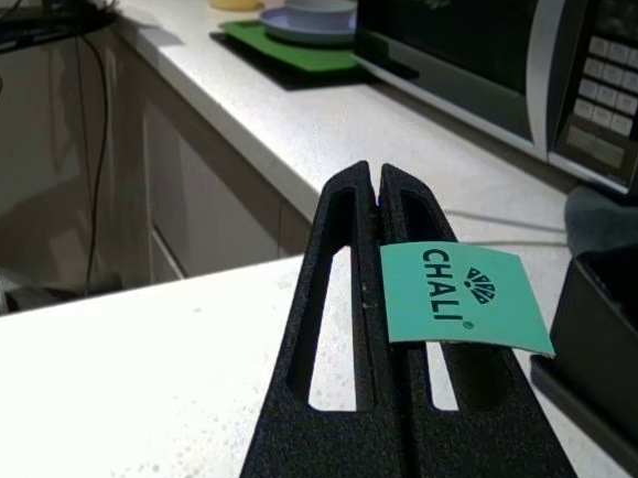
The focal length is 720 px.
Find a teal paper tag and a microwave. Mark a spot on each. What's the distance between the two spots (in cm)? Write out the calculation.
Teal paper tag: pixel (457, 286), depth ≈ 9.4 cm
Microwave: pixel (634, 22), depth ≈ 59.2 cm
Gap across the image ≈ 30.6 cm
Depth gap = 59.2 − 9.4 = 49.8 cm
Total distance = √(gap across the image² + depth gap²) = √(30.6² + 49.8²) = 58.4 cm
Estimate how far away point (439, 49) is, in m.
0.809
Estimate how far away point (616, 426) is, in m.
0.402
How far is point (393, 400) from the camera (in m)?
0.079
